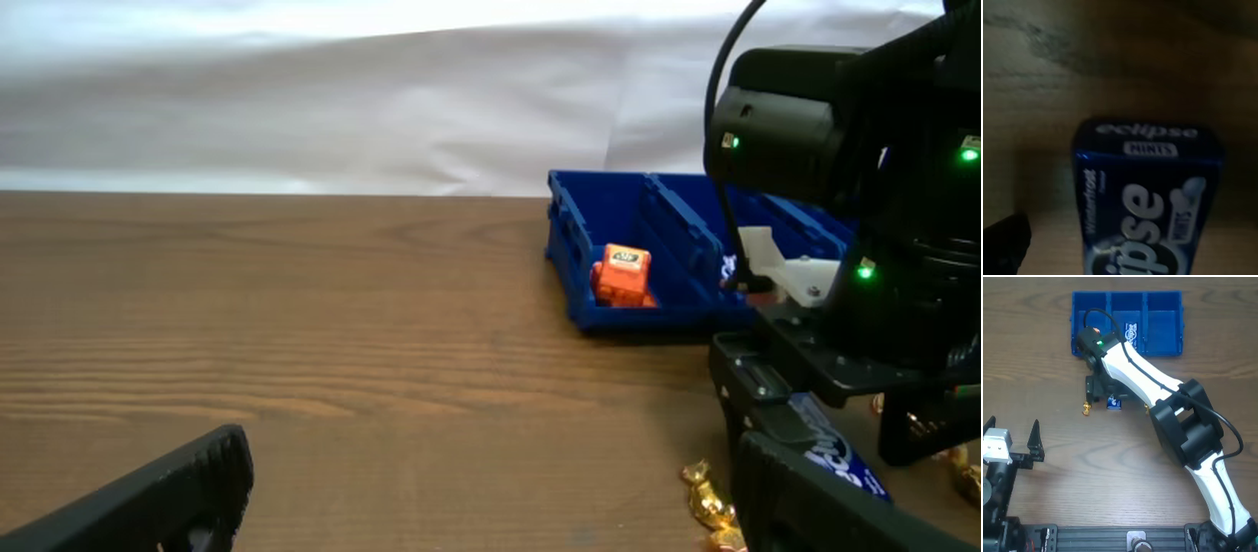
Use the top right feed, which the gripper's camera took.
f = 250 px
| distance, fingertips to the dark blue mint tin at x=1148, y=206 (m) | 0.04 |
